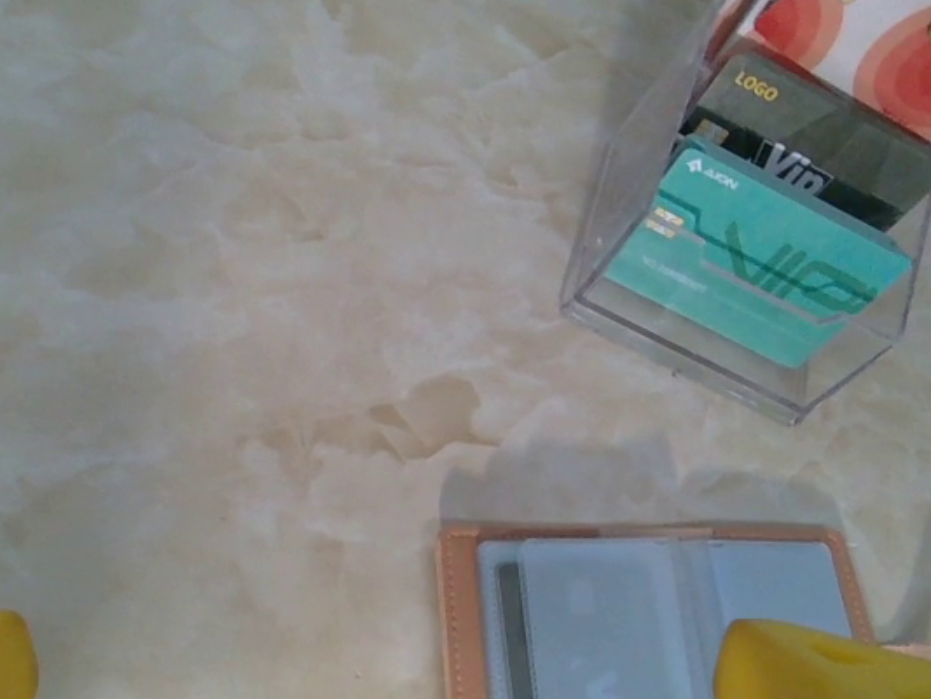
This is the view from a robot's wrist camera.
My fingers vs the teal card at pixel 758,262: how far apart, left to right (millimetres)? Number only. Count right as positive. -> +136
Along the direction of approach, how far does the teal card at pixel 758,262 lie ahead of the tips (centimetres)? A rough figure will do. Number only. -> 17
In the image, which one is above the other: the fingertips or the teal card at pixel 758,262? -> the teal card at pixel 758,262
